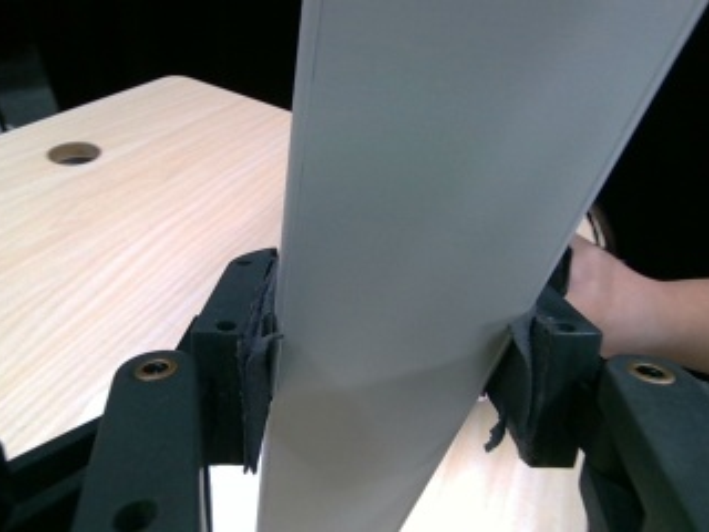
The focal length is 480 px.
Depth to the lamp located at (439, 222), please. The camera sees the lamp located at (439, 222) at a depth of 7.2 cm.
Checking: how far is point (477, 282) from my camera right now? The range from the camera to point (477, 282) is 7.9 cm.
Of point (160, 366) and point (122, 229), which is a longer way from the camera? Of the two, point (160, 366) and point (122, 229), the farther is point (122, 229).
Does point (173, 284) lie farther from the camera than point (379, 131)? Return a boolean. True
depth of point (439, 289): Seen from the camera, point (439, 289) lies at a depth of 7.9 cm.
